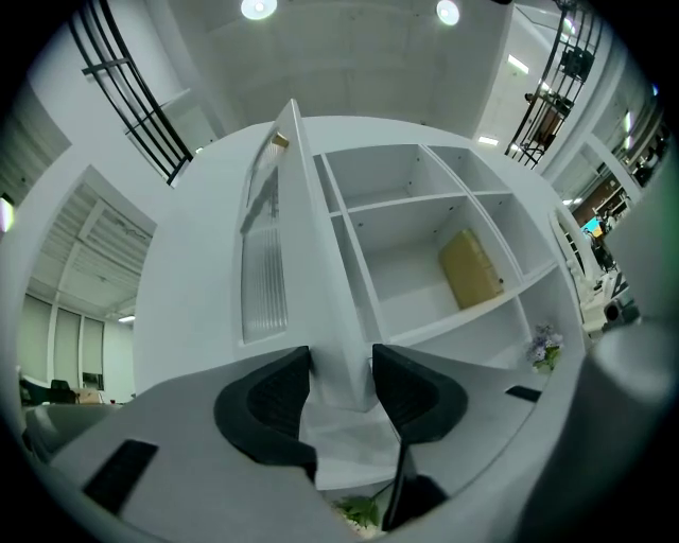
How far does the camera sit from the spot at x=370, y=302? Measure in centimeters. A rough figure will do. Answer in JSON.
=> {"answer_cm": 31}
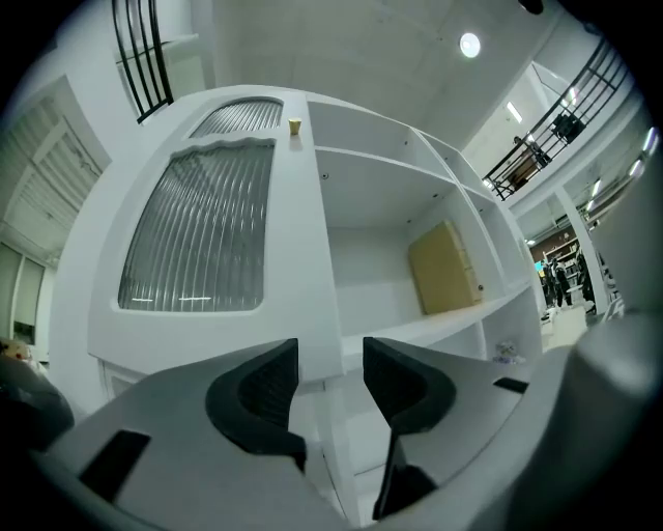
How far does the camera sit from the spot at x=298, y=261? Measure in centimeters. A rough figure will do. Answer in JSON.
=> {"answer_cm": 14}
